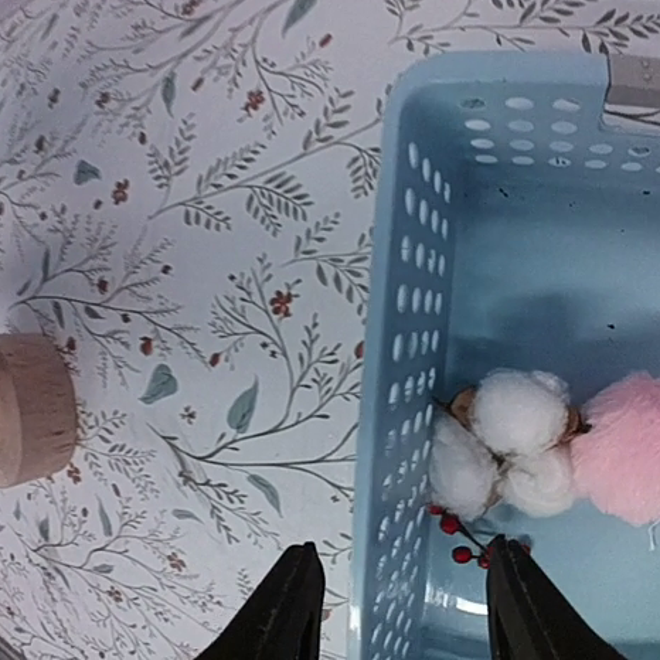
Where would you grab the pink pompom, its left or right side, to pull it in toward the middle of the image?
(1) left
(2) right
1
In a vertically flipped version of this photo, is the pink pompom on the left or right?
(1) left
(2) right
2
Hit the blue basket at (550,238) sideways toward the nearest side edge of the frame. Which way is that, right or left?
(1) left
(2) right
2
